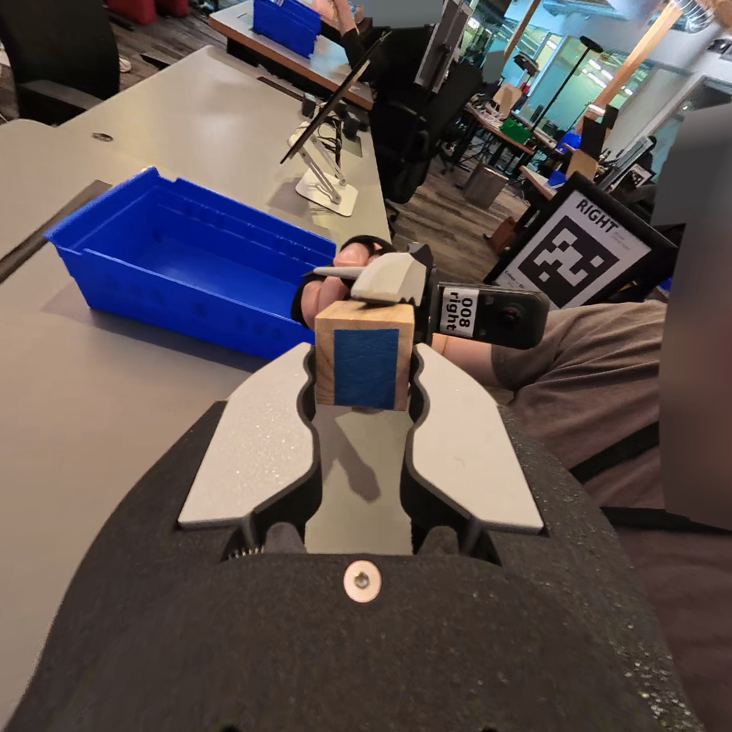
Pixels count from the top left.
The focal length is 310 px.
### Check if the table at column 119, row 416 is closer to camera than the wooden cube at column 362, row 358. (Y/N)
N

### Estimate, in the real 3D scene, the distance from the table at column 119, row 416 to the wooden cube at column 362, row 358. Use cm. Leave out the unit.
33.0

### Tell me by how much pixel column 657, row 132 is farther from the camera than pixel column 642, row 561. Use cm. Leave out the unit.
455.8

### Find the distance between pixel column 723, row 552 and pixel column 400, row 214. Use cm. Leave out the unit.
297.8

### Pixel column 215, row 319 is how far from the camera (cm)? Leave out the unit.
37.5

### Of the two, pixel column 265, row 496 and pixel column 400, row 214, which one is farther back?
pixel column 400, row 214

